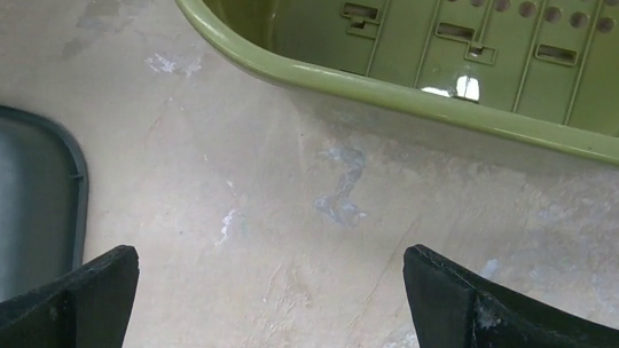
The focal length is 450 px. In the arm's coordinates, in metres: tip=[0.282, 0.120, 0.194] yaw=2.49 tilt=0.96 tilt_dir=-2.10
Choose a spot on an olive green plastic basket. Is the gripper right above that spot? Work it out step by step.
Olive green plastic basket: at (313, 7)
Where the gripper would land: (315, 243)
Gap right in the picture ~ 0.002 m
Gap up in the picture ~ 0.164 m
Picture right, in the arm's axes = (cos(yaw), sin(yaw)) = (cos(2.49), sin(2.49)) = (-0.795, 0.606)
Picture up, in the arm's axes = (-sin(yaw), cos(yaw)) = (-0.606, -0.795)
Move = gap right * picture right + gap up * picture up = 0.002 * (-0.795, 0.606) + 0.164 * (-0.606, -0.795) = (-0.101, -0.129) m
Target = tip + move = (0.282, 0.120) + (-0.101, -0.129) = (0.181, -0.009) m
Distance to move = sqrt((-0.101)**2 + (-0.129)**2) = 0.164 m
Lined up (within 0.02 m)? 0.164 >= 0.02, so no
